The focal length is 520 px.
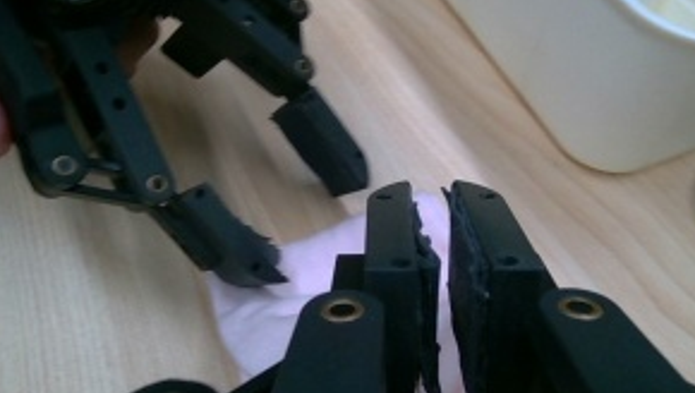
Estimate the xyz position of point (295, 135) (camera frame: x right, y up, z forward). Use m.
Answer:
(-0.018, 0.022, 0.191)

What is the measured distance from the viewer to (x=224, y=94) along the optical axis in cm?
23.3

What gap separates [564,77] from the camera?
0.654ft

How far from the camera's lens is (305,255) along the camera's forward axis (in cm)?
18.6

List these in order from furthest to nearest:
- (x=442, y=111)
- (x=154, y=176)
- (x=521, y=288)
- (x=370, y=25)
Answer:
(x=370, y=25), (x=442, y=111), (x=154, y=176), (x=521, y=288)

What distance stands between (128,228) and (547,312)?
0.17m

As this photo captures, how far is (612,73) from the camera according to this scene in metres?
0.18

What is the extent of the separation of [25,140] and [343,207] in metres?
0.10

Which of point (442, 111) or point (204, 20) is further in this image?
point (442, 111)

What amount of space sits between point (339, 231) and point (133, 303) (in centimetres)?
7.3

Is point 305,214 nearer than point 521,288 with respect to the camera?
No

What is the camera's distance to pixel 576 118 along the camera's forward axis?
0.667ft

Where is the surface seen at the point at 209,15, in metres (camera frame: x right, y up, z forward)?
(-0.043, 0.057, 0.168)

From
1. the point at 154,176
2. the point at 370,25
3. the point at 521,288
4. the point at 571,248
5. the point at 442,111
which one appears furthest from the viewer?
the point at 370,25

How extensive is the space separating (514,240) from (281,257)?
4.79 inches

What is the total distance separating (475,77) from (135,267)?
16.8 centimetres

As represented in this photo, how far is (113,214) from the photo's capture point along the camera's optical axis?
0.20 metres

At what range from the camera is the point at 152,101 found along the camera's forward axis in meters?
0.23

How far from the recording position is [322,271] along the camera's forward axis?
18.2 cm

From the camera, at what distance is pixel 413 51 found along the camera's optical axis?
0.26m

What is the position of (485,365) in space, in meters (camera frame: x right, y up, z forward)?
(0.019, -0.024, 0.072)

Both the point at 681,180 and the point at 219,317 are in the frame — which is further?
the point at 681,180

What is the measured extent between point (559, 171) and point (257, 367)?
0.14 meters
